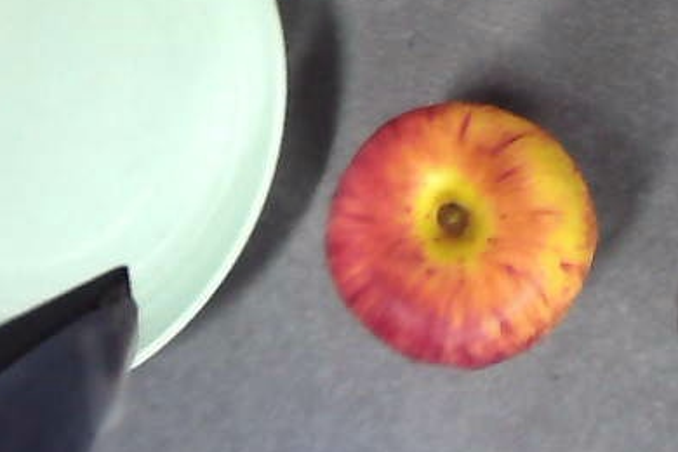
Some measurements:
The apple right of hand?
Yes.
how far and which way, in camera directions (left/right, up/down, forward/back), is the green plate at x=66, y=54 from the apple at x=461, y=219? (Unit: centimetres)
Left 13.3 centimetres, up 5.0 centimetres, forward 8.0 centimetres.
